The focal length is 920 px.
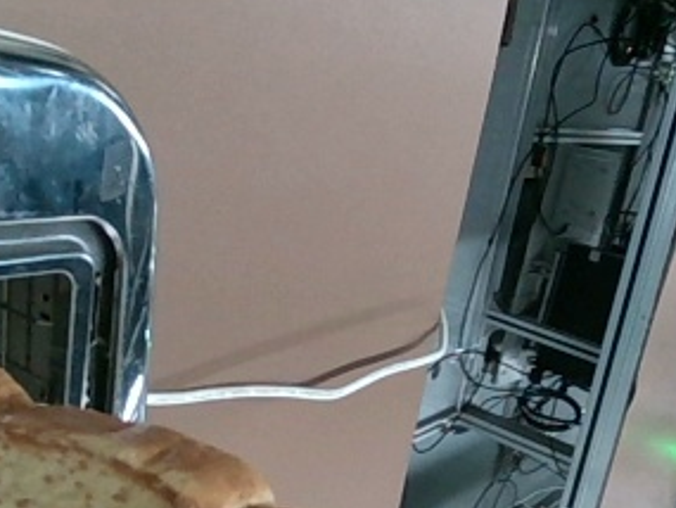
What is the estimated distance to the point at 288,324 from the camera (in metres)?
0.627

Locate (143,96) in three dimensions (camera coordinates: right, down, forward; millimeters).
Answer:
(-98, -78, 483)

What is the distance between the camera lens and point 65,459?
177mm

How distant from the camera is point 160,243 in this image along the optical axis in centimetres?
51.7

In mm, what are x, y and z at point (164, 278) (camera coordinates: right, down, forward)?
(-97, 15, 527)

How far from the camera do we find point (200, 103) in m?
0.514

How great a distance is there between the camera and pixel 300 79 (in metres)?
0.572

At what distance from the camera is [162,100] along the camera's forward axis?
0.494 metres

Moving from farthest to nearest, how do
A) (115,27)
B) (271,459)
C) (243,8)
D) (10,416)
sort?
1. (271,459)
2. (243,8)
3. (115,27)
4. (10,416)

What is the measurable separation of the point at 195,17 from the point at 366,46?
14.9 centimetres

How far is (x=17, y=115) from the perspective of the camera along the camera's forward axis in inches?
8.72

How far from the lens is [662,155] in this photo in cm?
128.0

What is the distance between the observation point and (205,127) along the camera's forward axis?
520mm

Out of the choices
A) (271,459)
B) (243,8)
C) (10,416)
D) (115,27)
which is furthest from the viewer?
(271,459)

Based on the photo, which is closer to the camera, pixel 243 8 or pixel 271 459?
pixel 243 8

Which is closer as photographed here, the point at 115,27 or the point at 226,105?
the point at 115,27

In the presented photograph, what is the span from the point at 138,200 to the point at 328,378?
44.0 centimetres

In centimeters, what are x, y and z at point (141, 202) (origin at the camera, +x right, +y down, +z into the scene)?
(-5.3, -1.3, 25.7)

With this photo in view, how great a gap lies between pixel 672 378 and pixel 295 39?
1163 mm

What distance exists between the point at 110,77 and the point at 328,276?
0.233m

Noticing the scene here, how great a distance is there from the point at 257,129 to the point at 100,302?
309mm

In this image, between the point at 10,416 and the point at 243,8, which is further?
the point at 243,8

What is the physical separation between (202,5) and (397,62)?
182 millimetres
